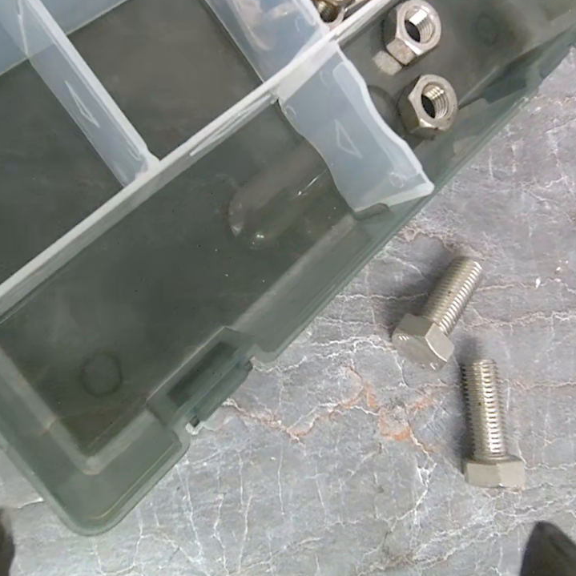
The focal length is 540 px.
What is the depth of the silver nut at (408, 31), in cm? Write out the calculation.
Physical size ≈ 2.9 cm
Endpoints: (386, 49), (436, 11)
Size in the image = √((436 - 386)² + (49 - 11)²) = 63 px
Depth = focal length × physical size / size in the image = 540 × 2.9 / 63 = 24.9 cm
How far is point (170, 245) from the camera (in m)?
0.21
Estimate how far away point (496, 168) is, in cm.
27.0
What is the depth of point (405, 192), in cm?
19.7
